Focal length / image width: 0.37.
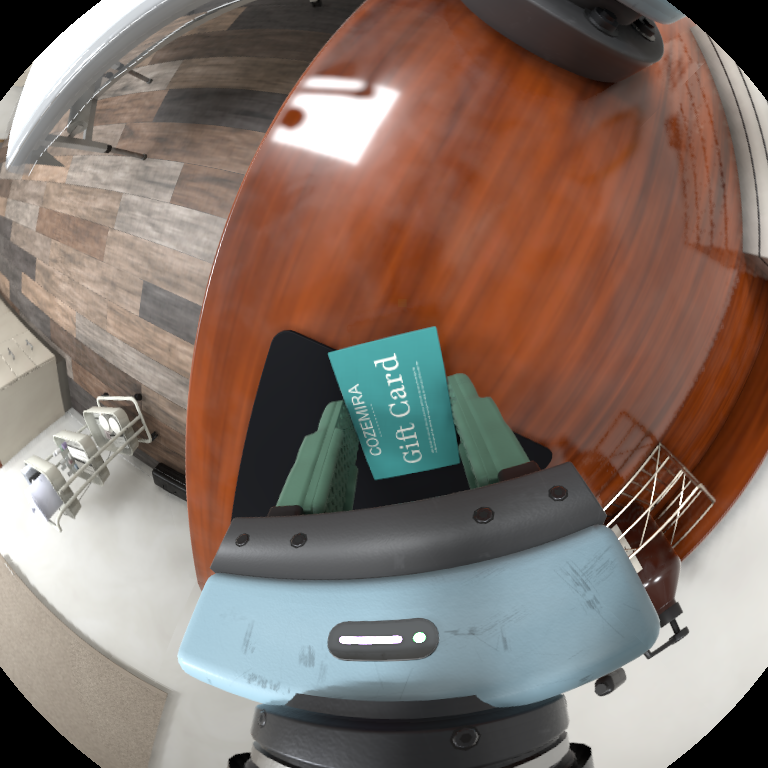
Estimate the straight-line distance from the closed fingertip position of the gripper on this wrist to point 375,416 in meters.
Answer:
0.014

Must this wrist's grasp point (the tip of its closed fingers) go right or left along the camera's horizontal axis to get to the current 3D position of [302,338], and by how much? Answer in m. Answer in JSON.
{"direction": "left", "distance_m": 0.057}

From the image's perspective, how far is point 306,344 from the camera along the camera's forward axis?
16.6cm

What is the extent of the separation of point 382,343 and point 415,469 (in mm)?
81

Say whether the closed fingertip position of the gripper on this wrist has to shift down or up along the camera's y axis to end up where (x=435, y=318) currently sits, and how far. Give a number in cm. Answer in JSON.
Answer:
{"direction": "up", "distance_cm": 5.2}

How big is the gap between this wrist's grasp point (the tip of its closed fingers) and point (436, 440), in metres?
0.028

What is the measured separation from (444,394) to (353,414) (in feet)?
0.162

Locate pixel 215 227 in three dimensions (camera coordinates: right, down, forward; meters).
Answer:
(-0.685, -0.636, 0.907)

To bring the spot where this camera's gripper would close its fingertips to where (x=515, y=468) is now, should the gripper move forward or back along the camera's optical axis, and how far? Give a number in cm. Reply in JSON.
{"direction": "back", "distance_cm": 7.9}

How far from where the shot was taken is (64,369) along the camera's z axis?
3.831ft

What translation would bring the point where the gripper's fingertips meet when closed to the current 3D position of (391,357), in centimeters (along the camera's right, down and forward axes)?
(-0.5, -2.7, -1.4)

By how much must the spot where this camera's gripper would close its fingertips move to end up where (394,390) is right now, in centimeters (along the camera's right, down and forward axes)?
(-0.3, -1.1, -0.6)

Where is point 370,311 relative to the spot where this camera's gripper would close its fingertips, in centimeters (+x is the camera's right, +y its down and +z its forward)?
(-1.7, -5.6, 0.9)

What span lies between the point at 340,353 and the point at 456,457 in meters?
0.091

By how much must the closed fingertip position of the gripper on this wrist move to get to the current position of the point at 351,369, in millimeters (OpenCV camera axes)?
(-25, -21, -11)

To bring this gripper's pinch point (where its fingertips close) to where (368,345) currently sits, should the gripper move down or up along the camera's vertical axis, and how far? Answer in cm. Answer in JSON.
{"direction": "up", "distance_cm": 3.3}

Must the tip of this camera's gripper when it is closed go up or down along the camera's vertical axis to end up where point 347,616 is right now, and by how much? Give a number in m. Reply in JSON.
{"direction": "down", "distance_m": 0.028}

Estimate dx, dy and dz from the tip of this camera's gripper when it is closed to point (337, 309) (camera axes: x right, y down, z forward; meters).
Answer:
(-0.036, -0.057, 0.009)

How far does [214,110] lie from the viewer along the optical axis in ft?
2.179

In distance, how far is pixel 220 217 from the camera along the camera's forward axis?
0.891 meters
